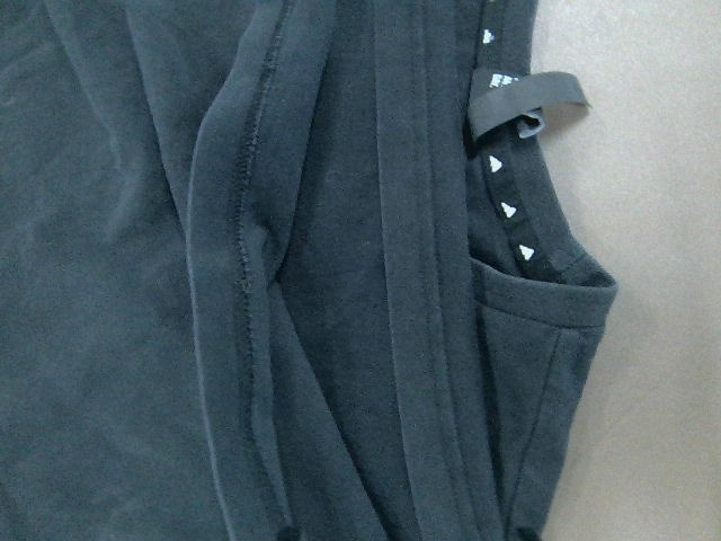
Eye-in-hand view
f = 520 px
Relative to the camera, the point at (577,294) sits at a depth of 8 in.
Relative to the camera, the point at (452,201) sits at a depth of 8 in.
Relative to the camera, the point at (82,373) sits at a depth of 9 in.
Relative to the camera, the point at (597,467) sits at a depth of 8 in.
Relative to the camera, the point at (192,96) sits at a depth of 9 in.
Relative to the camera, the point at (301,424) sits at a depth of 8 in.
